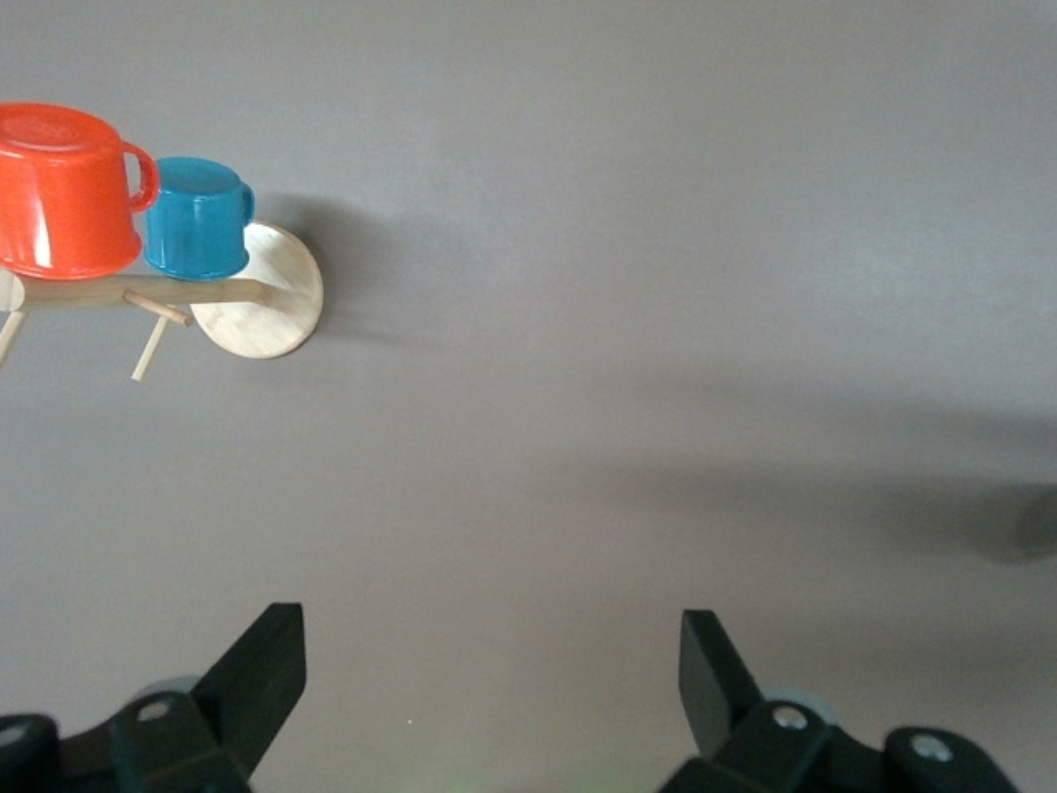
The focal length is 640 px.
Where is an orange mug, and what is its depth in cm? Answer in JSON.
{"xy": [68, 207], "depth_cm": 33.2}
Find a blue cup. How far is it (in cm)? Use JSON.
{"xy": [200, 215], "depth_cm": 45.8}
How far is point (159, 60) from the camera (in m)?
0.592
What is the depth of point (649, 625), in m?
0.667
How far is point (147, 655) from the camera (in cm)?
69.9
